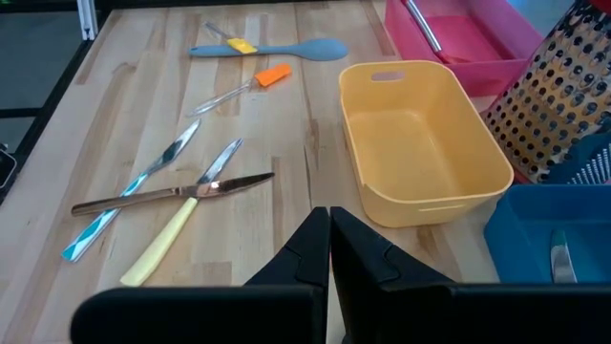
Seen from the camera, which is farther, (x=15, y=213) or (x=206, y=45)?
(x=206, y=45)

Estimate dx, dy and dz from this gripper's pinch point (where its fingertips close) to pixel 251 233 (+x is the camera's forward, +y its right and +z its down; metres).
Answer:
(0.229, -0.066, 0.051)

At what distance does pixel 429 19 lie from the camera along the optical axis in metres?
0.604

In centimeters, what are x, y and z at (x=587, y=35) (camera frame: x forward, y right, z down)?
(27.3, 25.3, -11.8)

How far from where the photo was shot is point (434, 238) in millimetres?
337

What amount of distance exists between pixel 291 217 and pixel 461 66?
307mm

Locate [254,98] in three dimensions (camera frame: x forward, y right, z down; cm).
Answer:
(46.8, -7.3, -10.6)

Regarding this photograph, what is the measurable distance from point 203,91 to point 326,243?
0.453m

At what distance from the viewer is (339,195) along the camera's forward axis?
0.368 meters

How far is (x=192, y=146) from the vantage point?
0.412 metres

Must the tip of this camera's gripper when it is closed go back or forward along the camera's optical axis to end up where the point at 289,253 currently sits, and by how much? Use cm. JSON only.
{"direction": "back", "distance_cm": 3.9}

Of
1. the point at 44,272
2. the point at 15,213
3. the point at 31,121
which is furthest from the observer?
the point at 31,121

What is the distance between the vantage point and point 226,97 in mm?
469

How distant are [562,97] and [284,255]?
36.0cm

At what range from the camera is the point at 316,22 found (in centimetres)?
59.8

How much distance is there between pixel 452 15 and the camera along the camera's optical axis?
61.3 centimetres

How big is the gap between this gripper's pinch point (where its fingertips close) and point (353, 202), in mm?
259

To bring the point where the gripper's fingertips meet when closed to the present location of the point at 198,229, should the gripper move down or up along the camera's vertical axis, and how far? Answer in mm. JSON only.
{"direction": "down", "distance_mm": 48}

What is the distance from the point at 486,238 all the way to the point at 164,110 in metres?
0.447

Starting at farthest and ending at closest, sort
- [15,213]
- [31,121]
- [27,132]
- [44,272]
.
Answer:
[31,121], [27,132], [15,213], [44,272]

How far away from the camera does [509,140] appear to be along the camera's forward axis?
370mm

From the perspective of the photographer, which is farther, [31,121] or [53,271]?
[31,121]

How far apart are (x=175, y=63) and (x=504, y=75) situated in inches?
20.16

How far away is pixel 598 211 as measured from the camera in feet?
1.071

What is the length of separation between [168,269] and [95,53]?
436 mm

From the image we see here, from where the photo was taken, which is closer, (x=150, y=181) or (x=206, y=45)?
(x=150, y=181)

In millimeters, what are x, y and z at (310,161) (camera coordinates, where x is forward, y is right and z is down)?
(398, 10, -9)
